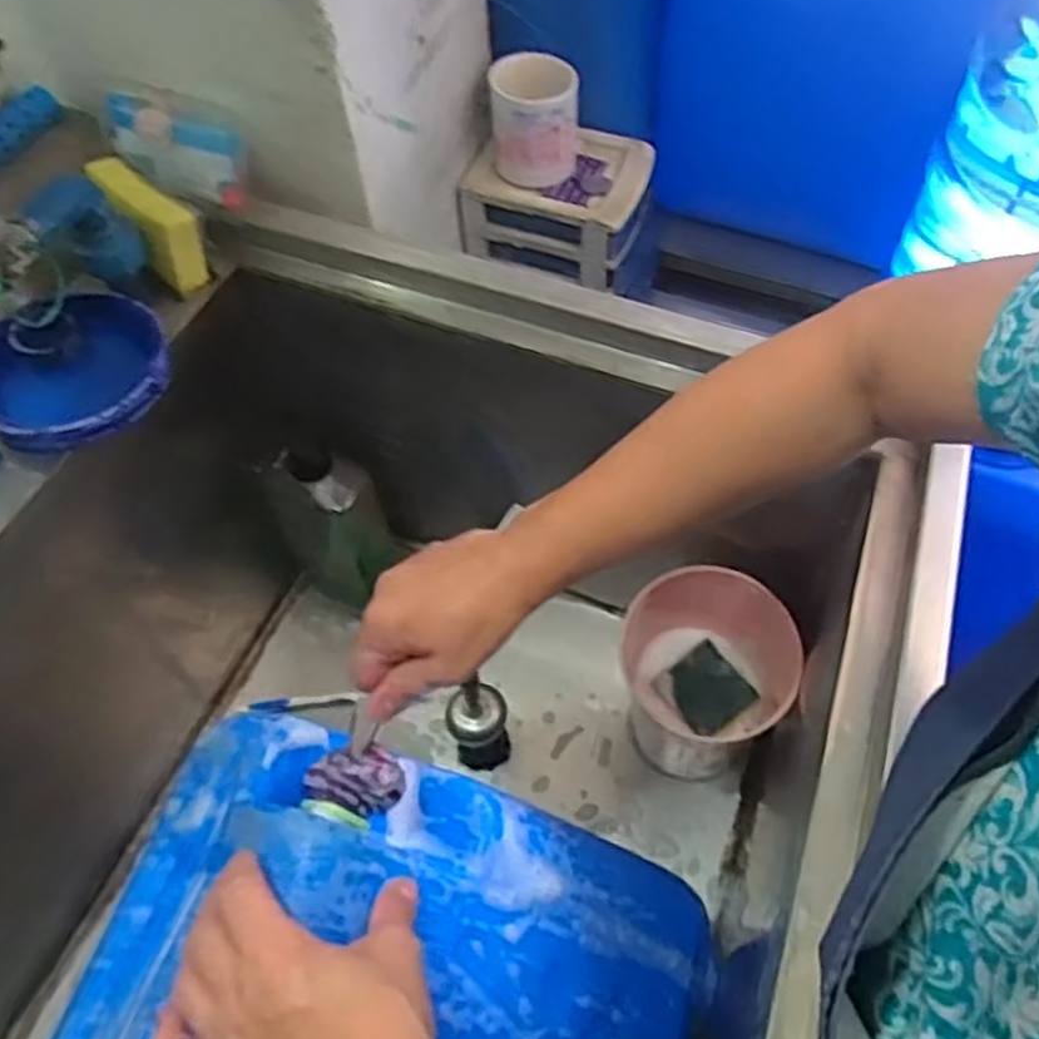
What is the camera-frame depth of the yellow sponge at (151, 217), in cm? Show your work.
Edge pixels: (106, 156), (203, 290)
True size parallel to the image plane ≈ 11.9 cm
Apparent size = √((203 - 106)² + (290 - 156)²) = 165 px
Focal length ≈ 900 px
Distance = focal length · true size / apparent size = 900 · 11.9 / 165 = 64.9 cm
